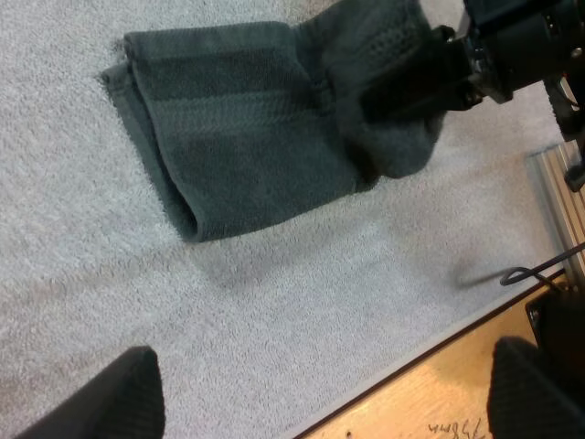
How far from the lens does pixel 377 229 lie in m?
0.457

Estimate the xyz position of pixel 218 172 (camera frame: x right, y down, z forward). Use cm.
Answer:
(-5.8, -3.9, 37.9)

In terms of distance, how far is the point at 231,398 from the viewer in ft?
1.175

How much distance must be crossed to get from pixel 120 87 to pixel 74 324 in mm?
149

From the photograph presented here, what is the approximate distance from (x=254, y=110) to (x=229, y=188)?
66 mm

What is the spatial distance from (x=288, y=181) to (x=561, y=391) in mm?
339

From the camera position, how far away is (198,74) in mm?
383

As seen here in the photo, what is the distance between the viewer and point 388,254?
45.8cm

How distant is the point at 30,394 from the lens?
29.6cm

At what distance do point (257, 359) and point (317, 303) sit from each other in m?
0.064

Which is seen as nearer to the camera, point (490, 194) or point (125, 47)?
point (125, 47)

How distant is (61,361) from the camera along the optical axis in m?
0.307

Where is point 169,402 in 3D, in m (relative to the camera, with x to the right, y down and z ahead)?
(-0.080, 0.104, 0.335)

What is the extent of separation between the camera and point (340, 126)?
0.421 meters

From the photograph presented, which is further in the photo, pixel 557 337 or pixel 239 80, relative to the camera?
pixel 557 337

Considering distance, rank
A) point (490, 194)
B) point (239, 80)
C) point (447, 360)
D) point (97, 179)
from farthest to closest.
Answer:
point (490, 194) → point (447, 360) → point (239, 80) → point (97, 179)

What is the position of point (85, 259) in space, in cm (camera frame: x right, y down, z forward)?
(-12.6, 1.7, 32.4)

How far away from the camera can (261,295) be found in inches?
15.14

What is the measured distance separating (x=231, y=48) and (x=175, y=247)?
15.5cm

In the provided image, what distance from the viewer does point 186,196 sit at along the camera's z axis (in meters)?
0.361

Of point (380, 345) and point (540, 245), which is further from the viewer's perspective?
point (540, 245)

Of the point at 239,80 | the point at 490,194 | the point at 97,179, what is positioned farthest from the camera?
the point at 490,194

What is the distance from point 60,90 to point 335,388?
0.883 ft
